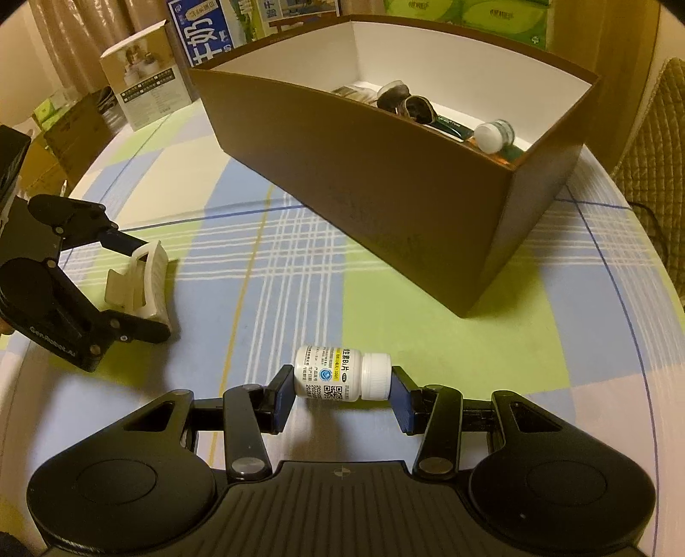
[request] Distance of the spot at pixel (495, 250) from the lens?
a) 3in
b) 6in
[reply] b) 6in
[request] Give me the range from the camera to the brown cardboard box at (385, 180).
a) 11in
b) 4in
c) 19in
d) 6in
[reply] d) 6in
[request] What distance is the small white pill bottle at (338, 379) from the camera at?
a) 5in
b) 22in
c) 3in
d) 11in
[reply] a) 5in
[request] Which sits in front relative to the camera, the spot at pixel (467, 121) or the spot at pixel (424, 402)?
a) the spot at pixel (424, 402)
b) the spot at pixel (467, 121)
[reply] a) the spot at pixel (424, 402)
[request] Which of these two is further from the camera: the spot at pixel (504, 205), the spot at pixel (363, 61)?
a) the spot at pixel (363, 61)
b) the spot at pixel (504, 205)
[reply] a) the spot at pixel (363, 61)
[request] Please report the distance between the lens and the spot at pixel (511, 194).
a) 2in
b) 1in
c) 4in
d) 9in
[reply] c) 4in
